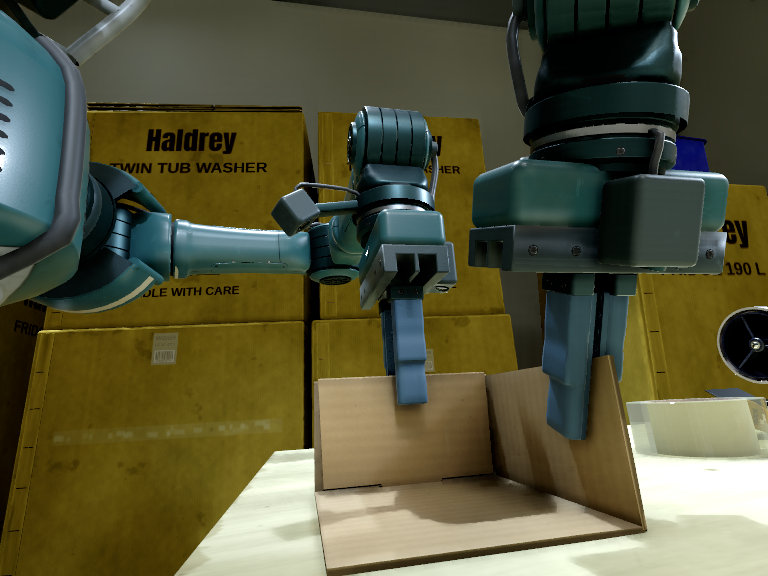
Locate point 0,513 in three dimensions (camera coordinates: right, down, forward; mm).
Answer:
(-1526, 898, 1616)

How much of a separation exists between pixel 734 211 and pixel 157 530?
237.7 centimetres

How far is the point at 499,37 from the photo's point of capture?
11.838 feet

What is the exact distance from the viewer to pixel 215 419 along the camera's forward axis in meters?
1.496

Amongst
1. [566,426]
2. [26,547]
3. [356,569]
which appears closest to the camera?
[356,569]

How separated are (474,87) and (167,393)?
10.541 ft

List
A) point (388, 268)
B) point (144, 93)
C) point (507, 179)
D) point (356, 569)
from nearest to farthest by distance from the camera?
point (356, 569) < point (507, 179) < point (388, 268) < point (144, 93)

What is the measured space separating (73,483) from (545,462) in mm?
1750

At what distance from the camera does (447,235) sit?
1826mm

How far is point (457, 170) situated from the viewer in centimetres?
192.8

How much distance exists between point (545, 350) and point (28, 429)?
73.97 inches

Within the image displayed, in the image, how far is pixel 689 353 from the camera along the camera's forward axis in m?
1.327

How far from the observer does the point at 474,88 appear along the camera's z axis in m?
3.399

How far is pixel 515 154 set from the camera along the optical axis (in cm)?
328.2

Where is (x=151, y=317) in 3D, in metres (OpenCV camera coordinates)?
(-0.920, 0.117, 1.607)

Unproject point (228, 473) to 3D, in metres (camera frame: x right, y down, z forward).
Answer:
(-0.556, 0.663, 1.451)

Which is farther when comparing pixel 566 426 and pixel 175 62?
pixel 175 62

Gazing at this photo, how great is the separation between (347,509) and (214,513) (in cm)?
147.6

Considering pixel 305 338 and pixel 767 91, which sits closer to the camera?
pixel 305 338

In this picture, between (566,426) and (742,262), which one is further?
(742,262)

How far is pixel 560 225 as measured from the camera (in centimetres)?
17.6

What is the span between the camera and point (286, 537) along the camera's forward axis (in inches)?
7.53

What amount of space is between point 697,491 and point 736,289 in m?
1.605
